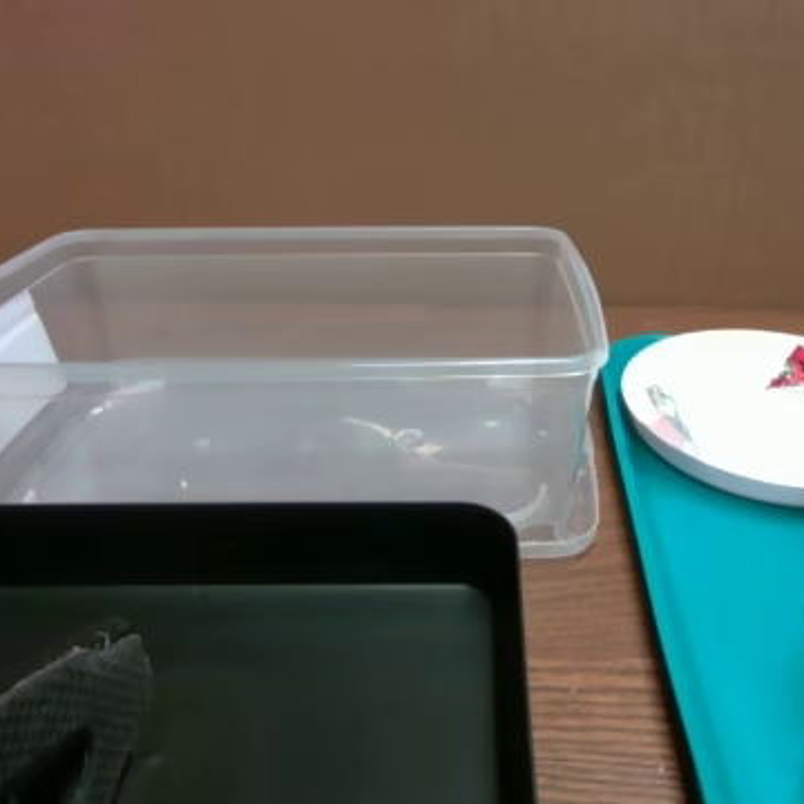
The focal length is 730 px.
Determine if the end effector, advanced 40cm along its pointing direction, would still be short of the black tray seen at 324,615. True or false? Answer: False
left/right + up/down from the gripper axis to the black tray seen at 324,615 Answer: 7.5cm left, 14.8cm down
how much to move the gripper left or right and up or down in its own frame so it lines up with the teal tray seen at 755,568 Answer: 12.1cm right, 14.6cm down
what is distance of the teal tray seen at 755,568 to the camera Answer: 33.9cm
